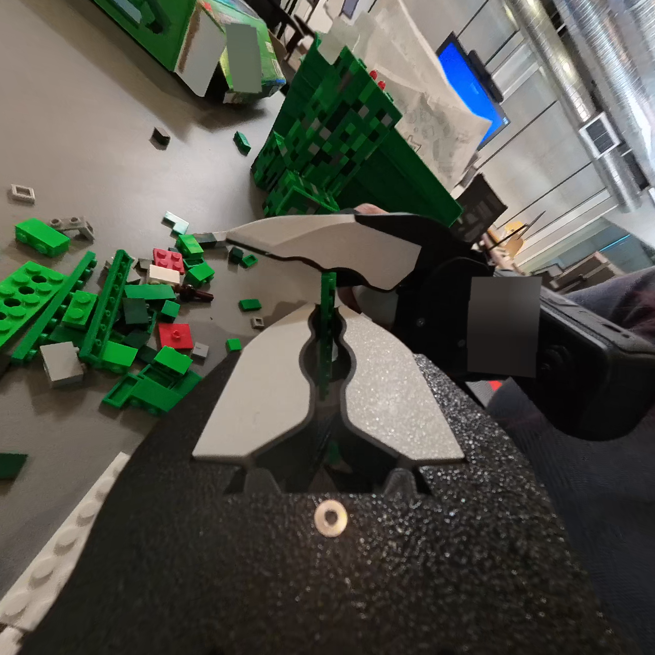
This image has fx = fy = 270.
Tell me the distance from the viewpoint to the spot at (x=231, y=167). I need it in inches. ~11.4 inches
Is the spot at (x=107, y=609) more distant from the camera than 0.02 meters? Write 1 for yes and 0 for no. 1
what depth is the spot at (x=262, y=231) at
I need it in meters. ~0.114 meters
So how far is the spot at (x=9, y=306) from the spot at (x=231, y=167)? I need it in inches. ~9.5 inches
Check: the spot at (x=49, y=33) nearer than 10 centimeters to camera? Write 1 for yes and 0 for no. 0
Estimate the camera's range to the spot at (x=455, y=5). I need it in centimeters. ~447.9 centimeters
